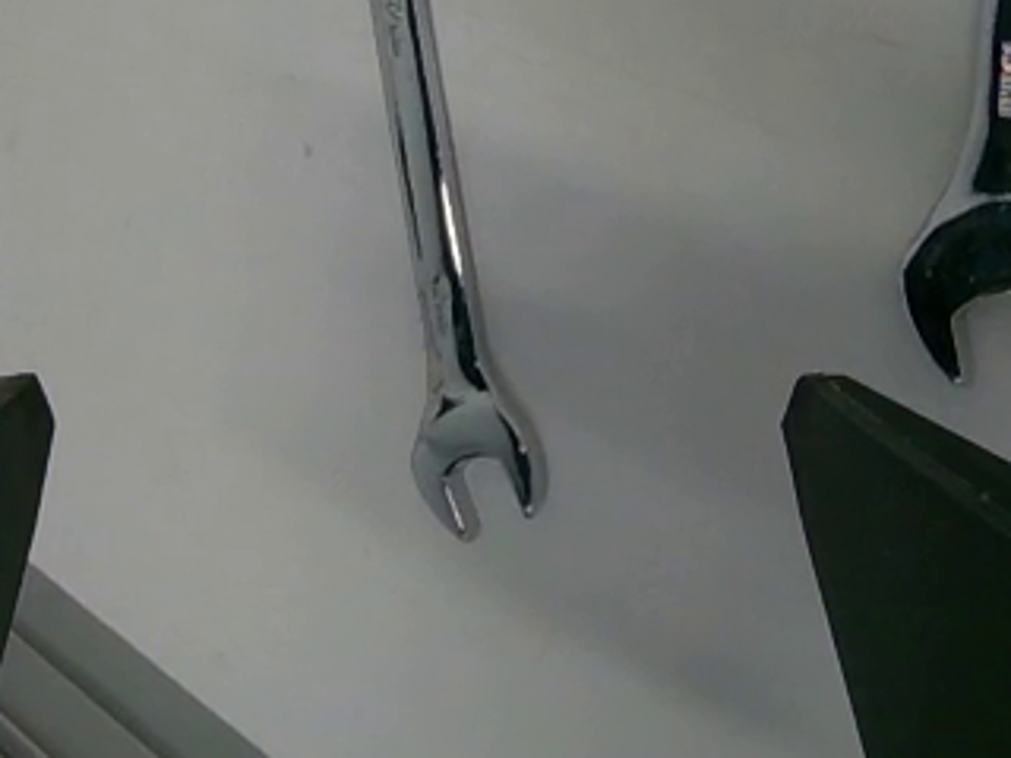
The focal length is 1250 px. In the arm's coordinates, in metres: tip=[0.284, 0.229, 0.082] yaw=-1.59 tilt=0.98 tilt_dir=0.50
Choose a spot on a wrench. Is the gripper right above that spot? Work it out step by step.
Wrench: at (472, 421)
Going straight down, the gripper lands at: (725, 320)
Offset right in the picture: about -0.055 m
Offset up in the picture: about -0.024 m
Picture right, in the arm's axes = (cos(yaw), sin(yaw)) = (cos(-1.59), sin(-1.59)) = (-0.019, -1.000)
Picture up, in the arm's axes = (-sin(yaw), cos(yaw)) = (1.000, -0.019)
Move = offset right * picture right + offset up * picture up = -0.055 * (-0.019, -1.000) + (-0.024) * (1.000, -0.019) = (-0.023, 0.055) m
Goal = tip + move = (0.284, 0.229) + (-0.023, 0.055) = (0.261, 0.284) m
Distance to move = sqrt((-0.023)^2 + 0.055^2) = 0.060 m
Lined up (within 0.02 m)? 0.060 >= 0.02, so no
